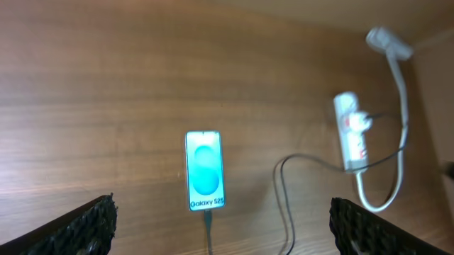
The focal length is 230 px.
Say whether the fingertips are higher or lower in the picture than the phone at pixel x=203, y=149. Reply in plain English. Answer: The fingertips are lower in the picture.
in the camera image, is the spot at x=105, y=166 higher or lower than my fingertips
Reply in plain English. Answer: In the camera image, the spot at x=105, y=166 appears higher than the fingertips.
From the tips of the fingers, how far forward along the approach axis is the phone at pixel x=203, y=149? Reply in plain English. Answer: Along the tool axis, the phone sits beyond the tool tip by 31.2 cm.
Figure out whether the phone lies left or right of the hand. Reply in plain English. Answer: Aligning the TCP with the phone requires a shift to the left.
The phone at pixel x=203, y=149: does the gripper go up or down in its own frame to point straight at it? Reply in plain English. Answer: For pointing at the phone at pixel x=203, y=149, the required vertical shift in the gripper's frame is down.
